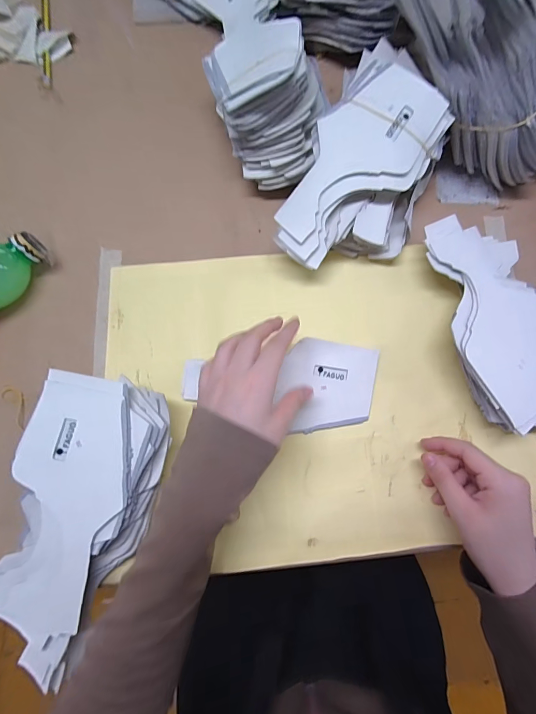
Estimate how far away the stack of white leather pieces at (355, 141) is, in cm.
35.8
